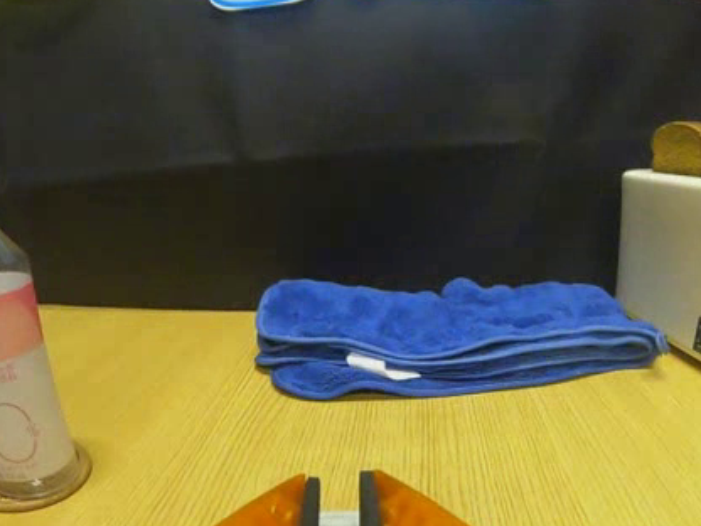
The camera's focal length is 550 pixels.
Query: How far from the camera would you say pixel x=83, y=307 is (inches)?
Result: It's 24.6 inches away.
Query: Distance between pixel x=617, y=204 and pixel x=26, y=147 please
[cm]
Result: Around 70.9 centimetres, point to point.
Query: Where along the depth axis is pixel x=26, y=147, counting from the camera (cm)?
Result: 56.5 centimetres from the camera.
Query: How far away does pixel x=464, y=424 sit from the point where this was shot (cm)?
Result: 33.0 centimetres.
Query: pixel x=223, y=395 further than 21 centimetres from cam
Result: Yes
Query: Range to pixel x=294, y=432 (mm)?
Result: I'd say 328 millimetres.
